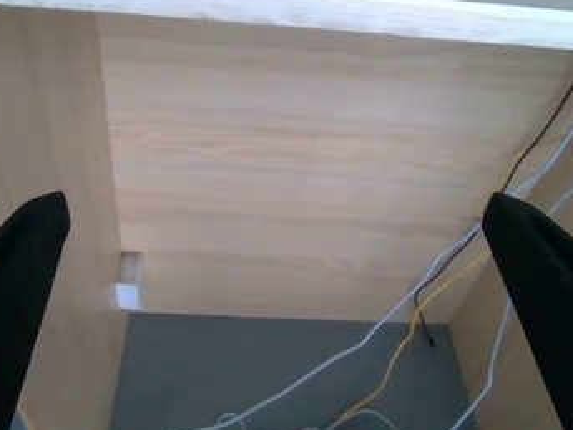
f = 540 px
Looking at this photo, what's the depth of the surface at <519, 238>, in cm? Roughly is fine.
12 centimetres
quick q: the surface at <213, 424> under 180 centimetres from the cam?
Yes
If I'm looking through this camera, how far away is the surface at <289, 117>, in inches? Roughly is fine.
34 inches
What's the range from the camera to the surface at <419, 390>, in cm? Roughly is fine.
116 centimetres
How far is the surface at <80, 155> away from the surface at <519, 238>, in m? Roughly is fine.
0.62 metres
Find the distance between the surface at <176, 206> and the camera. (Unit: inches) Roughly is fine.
38 inches
